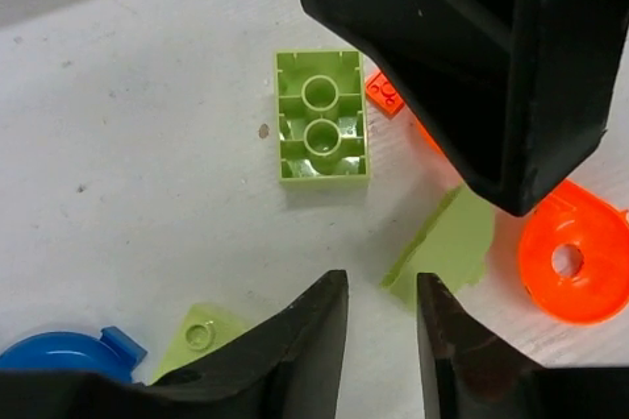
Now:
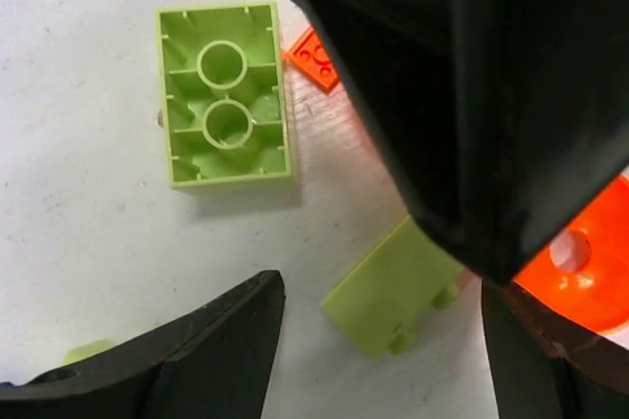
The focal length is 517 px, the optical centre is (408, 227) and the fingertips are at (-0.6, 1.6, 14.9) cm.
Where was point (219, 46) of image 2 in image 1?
[318, 79]
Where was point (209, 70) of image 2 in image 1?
[310, 97]
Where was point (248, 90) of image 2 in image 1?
[337, 112]
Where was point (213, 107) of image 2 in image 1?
[313, 124]
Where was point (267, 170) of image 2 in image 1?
[351, 172]
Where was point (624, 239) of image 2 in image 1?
[609, 248]
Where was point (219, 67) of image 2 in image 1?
[317, 95]
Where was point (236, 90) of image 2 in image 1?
[329, 112]
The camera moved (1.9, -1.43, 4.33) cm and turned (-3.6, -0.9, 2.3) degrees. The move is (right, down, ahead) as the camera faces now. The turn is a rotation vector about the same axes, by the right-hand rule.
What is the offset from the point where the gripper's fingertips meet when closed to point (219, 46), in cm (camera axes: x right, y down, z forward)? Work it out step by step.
Match in image 1: (318, 79)
Lens distortion: small
With the camera's turn undone = (318, 79) rotated by (3.6, 0.9, -2.3) degrees = (318, 47)
Disparity in x = 318 - 219 = 99 px
Pixels from centre = 318 - 408 = -90 px
Depth = (focal length * move right - pixels from centre * move ahead) / disparity = (517 * 1.9 - (-90) * 4.33) / 99 = (982.3 - (-389.7)) / 99 = 1372 / 99 = 13.9 cm
Right of the camera = (x - centre x) * depth / focal length = (219 - 408) * 13.9 / 517 = -5.1 cm
Down from the camera = (y - centre y) * depth / focal length = (46 - 227) * 13.9 / 517 = -4.9 cm
From the fingertips = (right, down, depth) - fingertips = (-5.1, -4.9, 13.9) - (-0.6, 1.6, 14.9) = (-4.5, -6.5, -1.0) cm
Is that point where the fingertips would close? no
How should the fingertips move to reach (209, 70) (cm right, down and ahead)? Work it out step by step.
Match in image 1: (310, 97)
Lens distortion: small
With the camera's turn undone = (310, 97) rotated by (3.6, 0.9, -2.3) degrees = (311, 66)
Disparity in x = 311 - 209 = 102 px
Pixels from centre = 311 - 408 = -97 px
Depth = (focal length * move right - pixels from centre * move ahead) / disparity = (517 * 1.9 - (-97) * 4.33) / 102 = (982.3 - (-420.01)) / 102 = 1402.31 / 102 = 13.7 cm
Right of the camera = (x - centre x) * depth / focal length = (209 - 408) * 13.7 / 517 = -5.3 cm
Down from the camera = (y - centre y) * depth / focal length = (70 - 227) * 13.7 / 517 = -4.2 cm
From the fingertips = (right, down, depth) - fingertips = (-5.3, -4.2, 13.7) - (-0.6, 1.6, 14.9) = (-4.7, -5.8, -1.2) cm
Is that point where the fingertips would close? no
